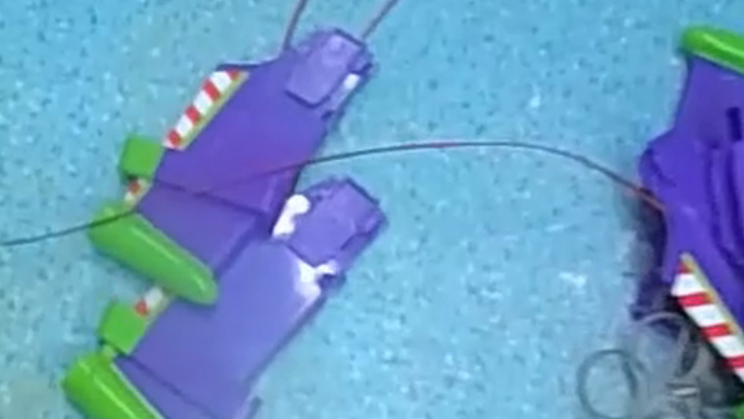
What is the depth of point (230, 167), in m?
0.300
